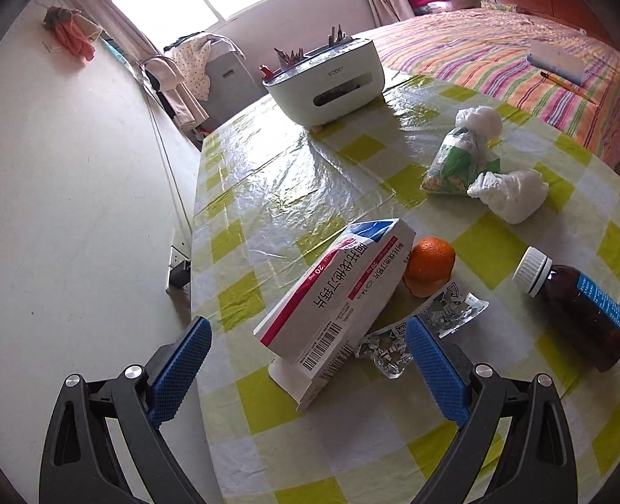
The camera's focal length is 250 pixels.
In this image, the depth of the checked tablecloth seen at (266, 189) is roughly 37 cm.
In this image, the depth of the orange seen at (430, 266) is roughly 16 cm.
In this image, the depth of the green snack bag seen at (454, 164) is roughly 19 cm.
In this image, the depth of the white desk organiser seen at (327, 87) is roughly 33 cm.
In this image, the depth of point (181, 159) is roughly 106 cm.
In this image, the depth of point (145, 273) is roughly 51 cm.
